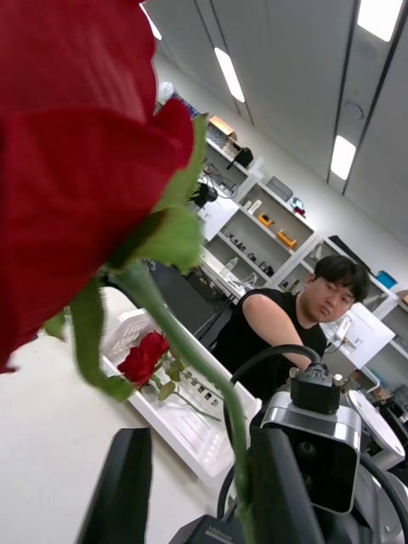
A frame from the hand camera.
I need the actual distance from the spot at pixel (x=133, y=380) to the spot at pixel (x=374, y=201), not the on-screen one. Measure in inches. 208.5 in.
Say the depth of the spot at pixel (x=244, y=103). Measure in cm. 558.6 cm.
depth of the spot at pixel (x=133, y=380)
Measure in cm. 68.0 cm.
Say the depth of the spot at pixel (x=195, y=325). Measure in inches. 153.7 in.
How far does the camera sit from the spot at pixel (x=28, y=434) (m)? 0.459 m.
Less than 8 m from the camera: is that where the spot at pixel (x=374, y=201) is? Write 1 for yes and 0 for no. 1
